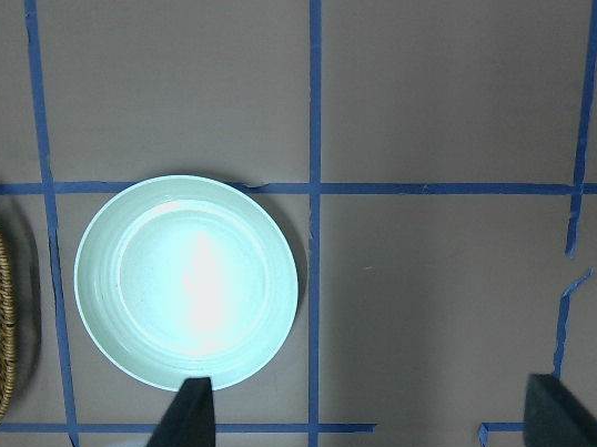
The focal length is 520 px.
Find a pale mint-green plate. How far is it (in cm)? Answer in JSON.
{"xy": [186, 274], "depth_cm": 47.1}
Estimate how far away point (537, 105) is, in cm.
45.2
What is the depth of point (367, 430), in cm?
51.5
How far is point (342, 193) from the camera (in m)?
0.464
